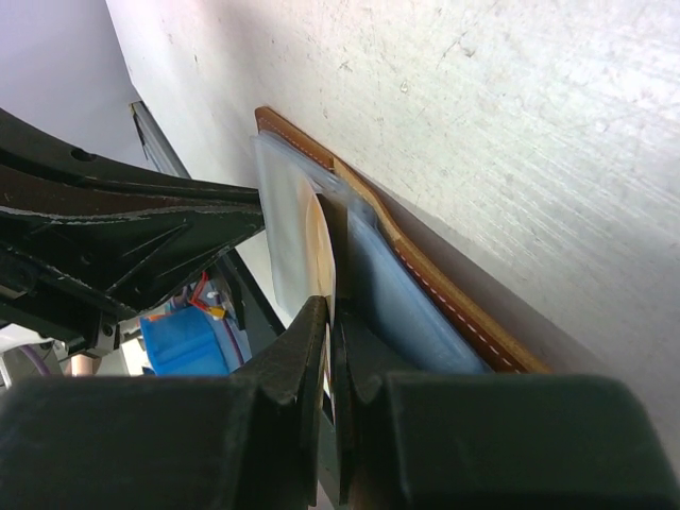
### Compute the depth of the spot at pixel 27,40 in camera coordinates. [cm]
The spot at pixel 27,40 sits about 48.9 cm away.

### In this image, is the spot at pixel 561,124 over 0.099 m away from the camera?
No

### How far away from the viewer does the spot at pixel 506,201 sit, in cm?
7.9 cm, roughly.

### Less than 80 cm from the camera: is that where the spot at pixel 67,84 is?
Yes

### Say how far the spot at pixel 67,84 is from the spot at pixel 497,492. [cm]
66.8 cm

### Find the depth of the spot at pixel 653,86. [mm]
That's 52 mm.

